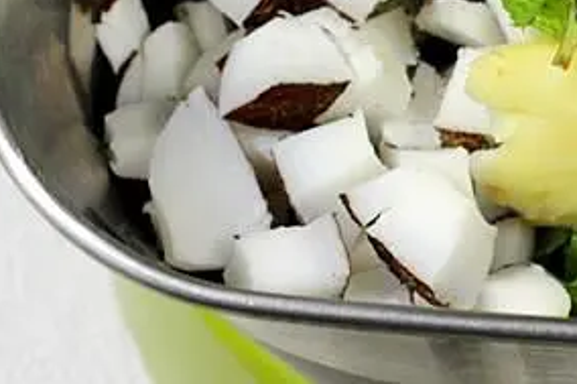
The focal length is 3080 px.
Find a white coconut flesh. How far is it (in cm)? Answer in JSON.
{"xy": [202, 187], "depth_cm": 33.2}
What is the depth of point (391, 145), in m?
0.338
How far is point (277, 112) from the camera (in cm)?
33.7
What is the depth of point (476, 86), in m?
0.328
